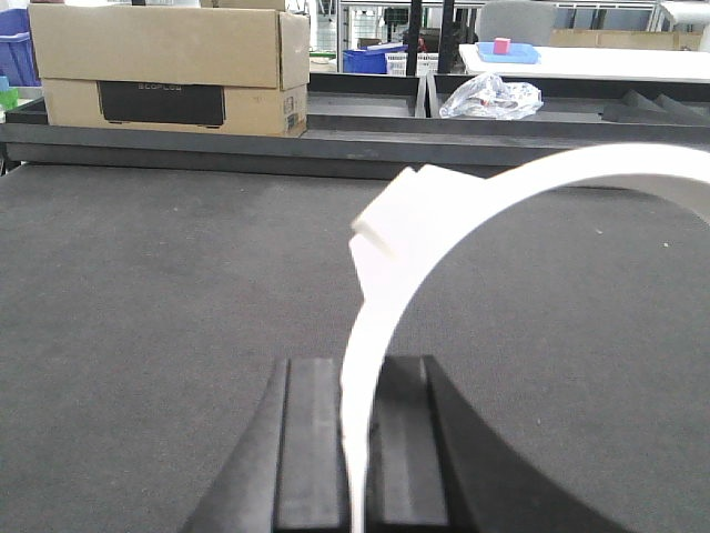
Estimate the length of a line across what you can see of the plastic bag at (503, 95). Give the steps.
Physical span ~ 27.6 cm
Edge pixels: (451, 94), (540, 97)
Span in pixels = sqrt((540 - 451)**2 + (97 - 94)**2) = 89 px
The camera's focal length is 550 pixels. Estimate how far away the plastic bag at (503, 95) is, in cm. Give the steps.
Distance from the camera = focal length * physical span / span in pixels = 550 * 27.6 / 89 = 170.6 cm
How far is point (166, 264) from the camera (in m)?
0.783
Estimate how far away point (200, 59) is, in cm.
101.6
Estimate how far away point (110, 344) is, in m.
0.628
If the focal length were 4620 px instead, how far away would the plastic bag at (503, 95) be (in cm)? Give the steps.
Distance from the camera = focal length * physical span / span in pixels = 4620 * 27.6 / 89 = 1432.7 cm
